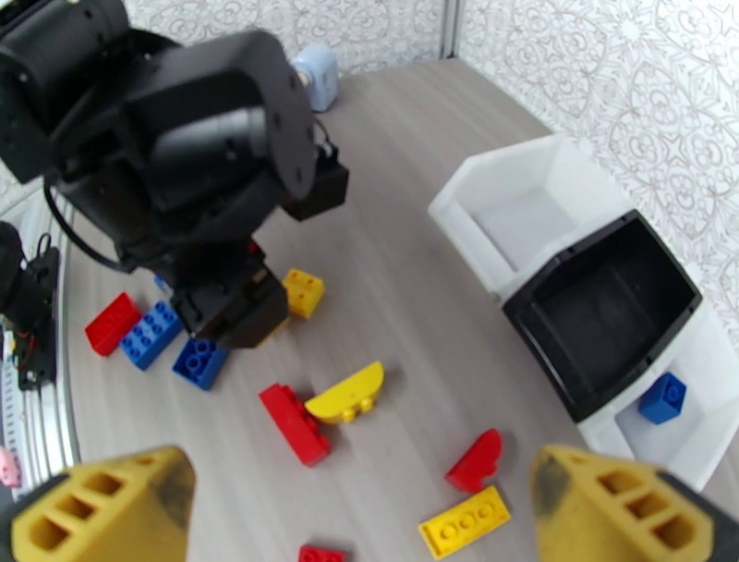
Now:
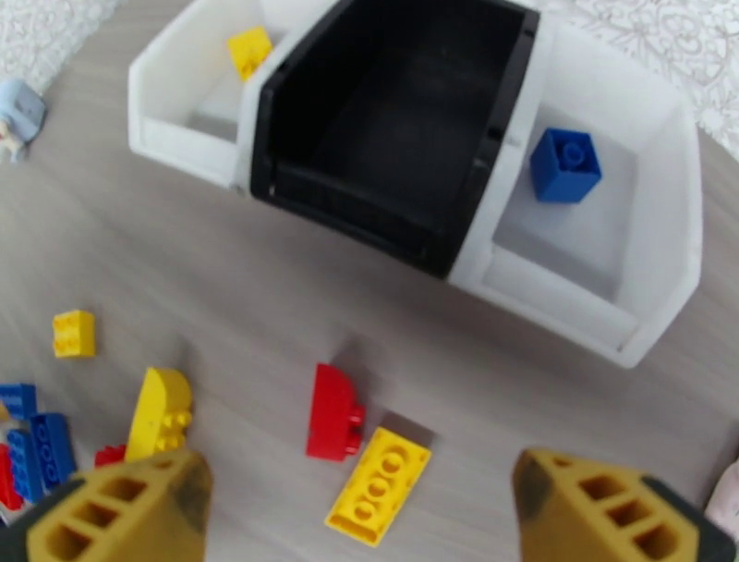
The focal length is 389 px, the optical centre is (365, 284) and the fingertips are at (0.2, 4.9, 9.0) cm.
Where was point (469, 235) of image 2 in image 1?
[604, 407]
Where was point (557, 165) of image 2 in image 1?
[662, 395]
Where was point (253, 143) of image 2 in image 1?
[528, 281]
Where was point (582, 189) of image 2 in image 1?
[664, 417]
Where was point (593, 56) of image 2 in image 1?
[715, 340]
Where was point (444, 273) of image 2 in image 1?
[579, 420]
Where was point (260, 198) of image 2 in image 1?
[507, 313]
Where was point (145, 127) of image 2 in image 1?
[451, 206]
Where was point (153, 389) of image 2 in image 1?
[373, 375]
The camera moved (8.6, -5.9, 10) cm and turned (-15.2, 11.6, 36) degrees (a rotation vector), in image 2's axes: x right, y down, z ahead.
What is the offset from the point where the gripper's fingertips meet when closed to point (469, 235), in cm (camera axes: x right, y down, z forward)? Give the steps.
Same point in image 1: (604, 407)
Lens distortion: too large to triangulate
Estimated depth ≈ 17.4 cm
Right of the camera ≈ 4.8 cm
Down from the camera ≈ -2.3 cm
Offset = (right, down, depth) - fingertips = (4.8, -2.3, 17.4) - (0.2, 4.9, 9.0) = (4.6, -7.2, 8.4) cm
Between the fingers? no
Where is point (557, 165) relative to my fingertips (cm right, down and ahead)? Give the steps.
Same point in image 1: (662, 395)
Lens distortion: too large to triangulate
Estimated depth ≈ 18.5 cm
Right of the camera ≈ 10.6 cm
Down from the camera ≈ -6.5 cm
Offset = (right, down, depth) - fingertips = (10.6, -6.5, 18.5) - (0.2, 4.9, 9.0) = (10.4, -11.4, 9.5) cm
Between the fingers? no
